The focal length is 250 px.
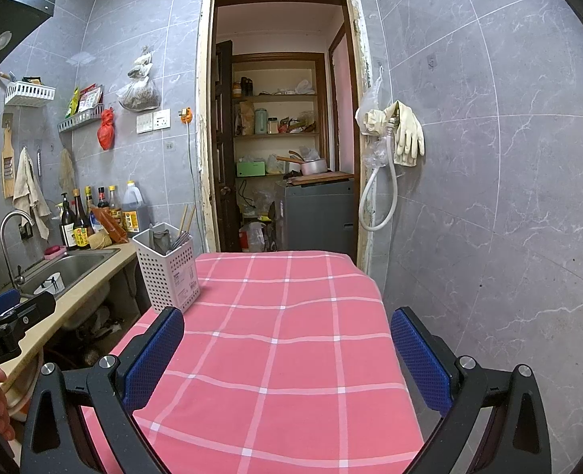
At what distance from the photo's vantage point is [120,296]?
37.14 inches

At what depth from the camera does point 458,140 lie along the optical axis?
56.8 cm

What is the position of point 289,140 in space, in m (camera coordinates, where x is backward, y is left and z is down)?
(-2.251, 0.012, -0.931)

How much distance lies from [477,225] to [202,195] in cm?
102.4

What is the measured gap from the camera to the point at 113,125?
837 mm

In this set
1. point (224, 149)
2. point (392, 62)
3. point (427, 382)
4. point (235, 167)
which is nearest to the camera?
point (427, 382)

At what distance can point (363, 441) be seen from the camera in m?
0.195

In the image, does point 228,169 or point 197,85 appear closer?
point 197,85

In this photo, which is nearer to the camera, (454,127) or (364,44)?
(454,127)

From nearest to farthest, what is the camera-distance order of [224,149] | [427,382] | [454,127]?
[427,382], [454,127], [224,149]

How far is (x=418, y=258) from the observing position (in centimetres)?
87.3

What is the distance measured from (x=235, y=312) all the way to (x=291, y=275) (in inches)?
7.30

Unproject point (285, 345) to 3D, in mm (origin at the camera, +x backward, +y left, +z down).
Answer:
(-367, 8, 173)

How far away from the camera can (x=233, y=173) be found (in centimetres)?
185.5

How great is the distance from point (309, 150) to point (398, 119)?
55.98 inches

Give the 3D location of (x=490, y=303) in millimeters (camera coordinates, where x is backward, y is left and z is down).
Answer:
(-474, -528, 173)

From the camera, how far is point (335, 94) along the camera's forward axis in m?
1.873

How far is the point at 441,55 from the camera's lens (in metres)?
0.512

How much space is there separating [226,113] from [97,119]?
3.377 ft

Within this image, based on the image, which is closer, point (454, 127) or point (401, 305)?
point (454, 127)

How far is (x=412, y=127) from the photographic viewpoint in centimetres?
74.0

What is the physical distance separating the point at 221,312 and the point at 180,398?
0.231 metres

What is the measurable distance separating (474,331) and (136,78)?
1547mm
